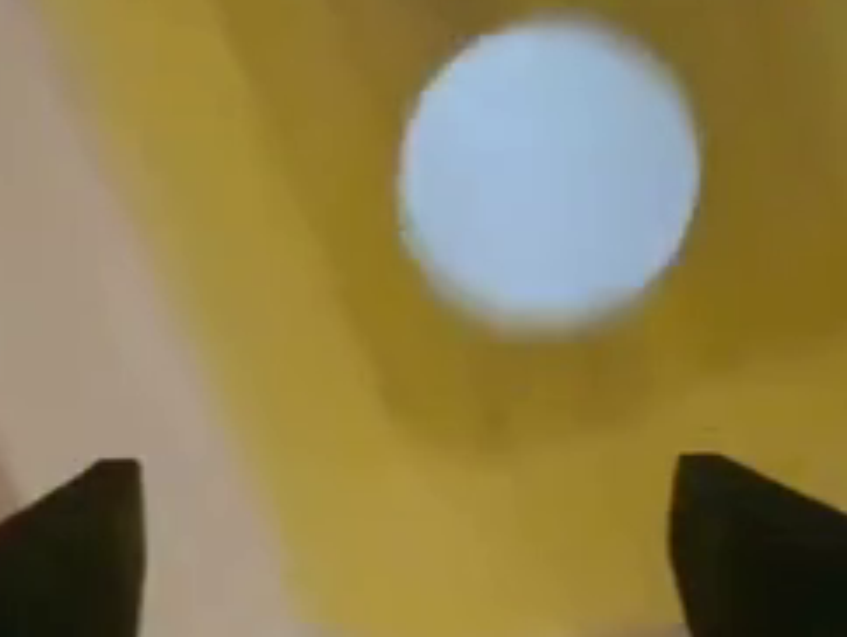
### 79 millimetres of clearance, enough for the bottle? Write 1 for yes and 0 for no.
1

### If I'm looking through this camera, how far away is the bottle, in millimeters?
136

